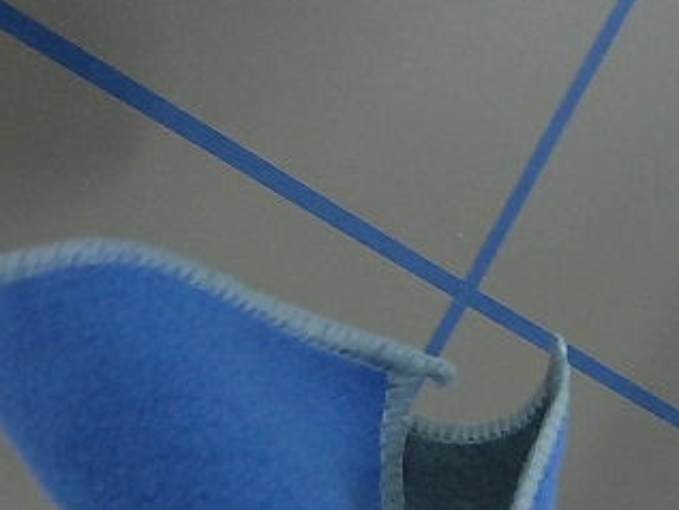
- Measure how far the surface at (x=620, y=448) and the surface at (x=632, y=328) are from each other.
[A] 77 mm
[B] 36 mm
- A
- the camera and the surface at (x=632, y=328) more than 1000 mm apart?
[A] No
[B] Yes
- A
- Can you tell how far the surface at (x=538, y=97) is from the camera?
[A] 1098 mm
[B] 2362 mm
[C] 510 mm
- C
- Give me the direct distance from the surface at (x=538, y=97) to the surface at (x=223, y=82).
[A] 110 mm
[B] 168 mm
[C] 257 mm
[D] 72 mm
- B
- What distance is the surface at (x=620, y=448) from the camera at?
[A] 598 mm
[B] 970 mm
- A
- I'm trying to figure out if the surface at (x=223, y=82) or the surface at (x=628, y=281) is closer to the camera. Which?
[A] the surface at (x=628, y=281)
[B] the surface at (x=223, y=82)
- B
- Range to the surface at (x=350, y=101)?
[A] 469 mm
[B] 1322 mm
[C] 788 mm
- A
